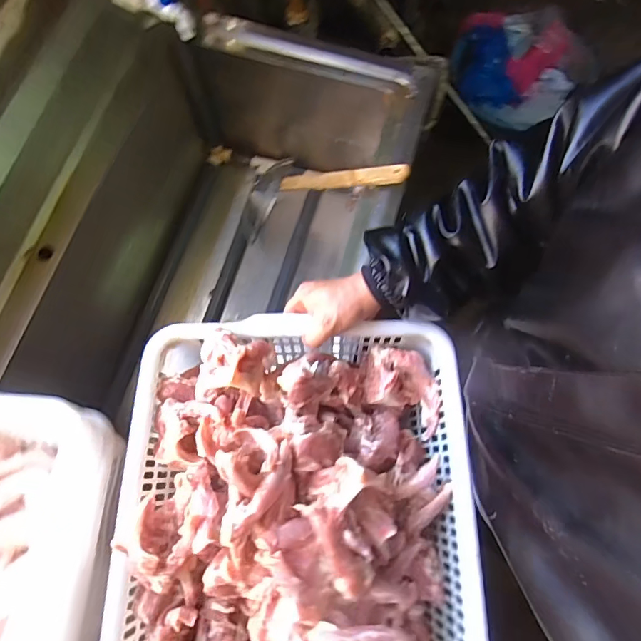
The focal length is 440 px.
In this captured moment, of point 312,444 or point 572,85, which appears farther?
point 572,85

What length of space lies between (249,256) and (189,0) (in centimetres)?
61.8

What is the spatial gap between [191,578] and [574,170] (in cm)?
56.3

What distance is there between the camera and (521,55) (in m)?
1.504

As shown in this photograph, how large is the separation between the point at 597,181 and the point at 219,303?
1.002 metres

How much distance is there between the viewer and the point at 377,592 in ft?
1.529

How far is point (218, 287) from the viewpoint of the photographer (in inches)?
46.14

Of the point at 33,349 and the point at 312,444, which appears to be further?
the point at 33,349

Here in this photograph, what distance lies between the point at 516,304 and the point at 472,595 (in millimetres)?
324

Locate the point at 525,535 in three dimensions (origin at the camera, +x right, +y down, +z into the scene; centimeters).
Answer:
(14.8, 15.5, 31.9)

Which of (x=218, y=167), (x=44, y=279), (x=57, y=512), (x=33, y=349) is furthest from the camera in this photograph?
(x=218, y=167)

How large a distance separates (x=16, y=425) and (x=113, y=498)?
16.8 centimetres

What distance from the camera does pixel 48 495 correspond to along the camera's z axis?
594 millimetres

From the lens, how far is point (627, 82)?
333 mm

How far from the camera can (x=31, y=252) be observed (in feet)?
2.740

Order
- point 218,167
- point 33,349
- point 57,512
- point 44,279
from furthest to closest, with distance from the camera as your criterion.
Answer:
point 218,167 → point 33,349 → point 44,279 → point 57,512

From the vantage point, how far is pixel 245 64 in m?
1.000

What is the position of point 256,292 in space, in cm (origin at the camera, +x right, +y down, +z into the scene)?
(-17.8, -7.8, 123.7)

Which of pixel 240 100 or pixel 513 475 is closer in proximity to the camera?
pixel 513 475

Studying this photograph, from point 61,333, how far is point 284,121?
772mm

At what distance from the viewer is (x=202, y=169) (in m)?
1.268

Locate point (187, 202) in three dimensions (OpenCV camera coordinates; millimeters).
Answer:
(-375, -334, 1258)

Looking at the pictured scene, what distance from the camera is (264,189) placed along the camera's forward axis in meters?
1.109
